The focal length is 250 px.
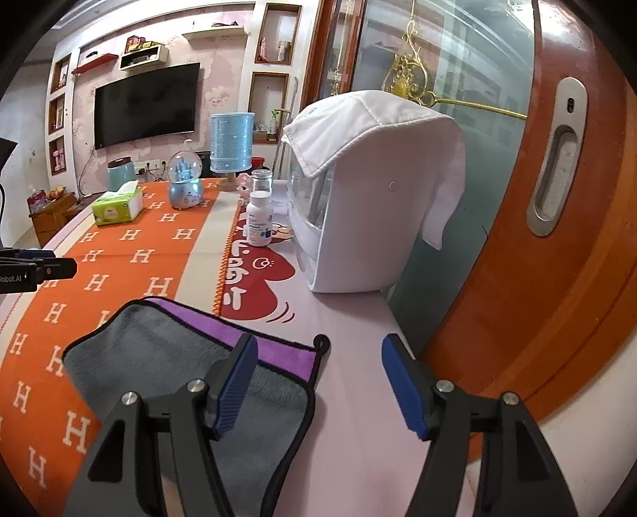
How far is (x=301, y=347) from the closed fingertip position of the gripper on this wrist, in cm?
16.5

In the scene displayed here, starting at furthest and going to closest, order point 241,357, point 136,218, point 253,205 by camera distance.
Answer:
point 136,218, point 253,205, point 241,357

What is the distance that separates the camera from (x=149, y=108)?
1.302m

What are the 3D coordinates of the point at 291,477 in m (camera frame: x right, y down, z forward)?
(-0.026, 0.190, 0.166)

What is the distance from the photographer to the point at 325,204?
282mm

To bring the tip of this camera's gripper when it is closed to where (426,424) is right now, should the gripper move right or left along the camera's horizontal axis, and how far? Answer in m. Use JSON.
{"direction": "right", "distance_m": 0.032}

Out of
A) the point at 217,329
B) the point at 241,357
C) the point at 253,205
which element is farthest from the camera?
the point at 253,205

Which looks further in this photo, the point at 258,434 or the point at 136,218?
the point at 136,218

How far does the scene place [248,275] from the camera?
393mm

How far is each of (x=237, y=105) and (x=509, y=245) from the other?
6.969 feet

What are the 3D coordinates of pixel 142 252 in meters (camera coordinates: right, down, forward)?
(-0.353, -0.041, 0.392)

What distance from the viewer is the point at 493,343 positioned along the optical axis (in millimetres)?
196

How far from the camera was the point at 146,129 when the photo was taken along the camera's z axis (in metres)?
1.410

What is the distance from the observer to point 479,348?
0.216 meters

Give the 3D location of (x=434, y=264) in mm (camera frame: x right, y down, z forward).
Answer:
(179, -14, 349)

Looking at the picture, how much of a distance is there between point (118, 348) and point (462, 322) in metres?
0.435

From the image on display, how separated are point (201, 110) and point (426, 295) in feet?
7.054

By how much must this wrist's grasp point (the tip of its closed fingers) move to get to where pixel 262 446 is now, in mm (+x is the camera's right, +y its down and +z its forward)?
(-53, 121, 47)

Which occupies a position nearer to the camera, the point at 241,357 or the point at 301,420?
the point at 241,357

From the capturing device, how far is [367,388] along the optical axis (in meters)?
0.259

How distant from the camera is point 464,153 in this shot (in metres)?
0.218

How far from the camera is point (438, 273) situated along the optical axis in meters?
0.337

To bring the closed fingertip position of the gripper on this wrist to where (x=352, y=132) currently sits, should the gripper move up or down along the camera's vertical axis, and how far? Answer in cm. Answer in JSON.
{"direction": "up", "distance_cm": 17.3}

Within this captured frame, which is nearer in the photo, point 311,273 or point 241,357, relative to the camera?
point 241,357

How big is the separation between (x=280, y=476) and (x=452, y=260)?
1.081 feet

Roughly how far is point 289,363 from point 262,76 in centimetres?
209.7

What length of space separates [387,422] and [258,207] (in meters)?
0.393
